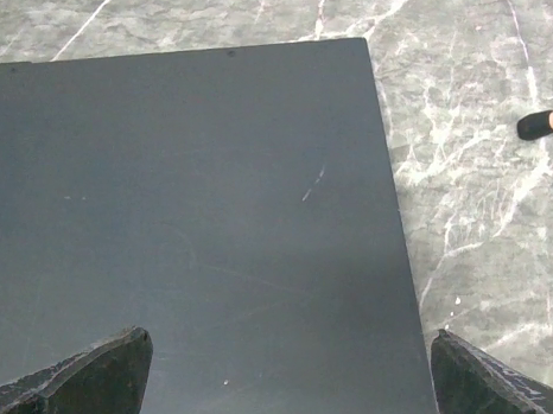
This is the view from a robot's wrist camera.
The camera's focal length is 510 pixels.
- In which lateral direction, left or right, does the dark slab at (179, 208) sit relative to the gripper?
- Left
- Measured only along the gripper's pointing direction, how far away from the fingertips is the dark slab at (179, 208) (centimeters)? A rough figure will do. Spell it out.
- Sixteen centimetres
